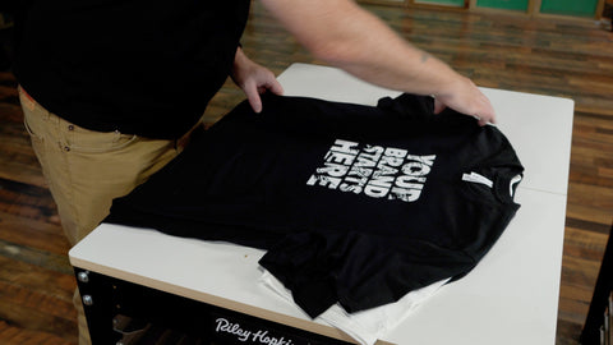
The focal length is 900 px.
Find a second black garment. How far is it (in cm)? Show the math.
Pixel: (340, 194)
Endpoints: (114, 202), (512, 198)
Size in the image = sqrt((512 - 114)^2 + (202 - 198)^2) = 398 px
Physical size: about 64.0 cm
Depth = focal length * physical size / size in the image = 900 * 64.0 / 398 = 144.7 cm
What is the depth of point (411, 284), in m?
1.277
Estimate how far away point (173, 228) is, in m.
1.400
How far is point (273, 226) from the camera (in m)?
1.378
